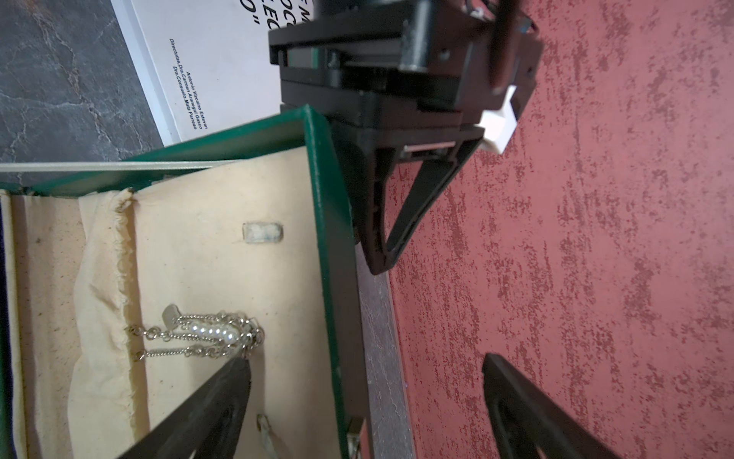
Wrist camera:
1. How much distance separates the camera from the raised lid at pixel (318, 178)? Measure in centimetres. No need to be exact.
8 cm
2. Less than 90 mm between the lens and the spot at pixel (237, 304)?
no
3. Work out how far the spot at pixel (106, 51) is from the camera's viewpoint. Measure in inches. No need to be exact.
8 in
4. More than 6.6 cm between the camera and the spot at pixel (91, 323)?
yes
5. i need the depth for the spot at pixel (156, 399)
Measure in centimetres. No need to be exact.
14 cm
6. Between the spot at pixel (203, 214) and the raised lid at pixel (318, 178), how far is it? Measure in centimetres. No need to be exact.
7 cm
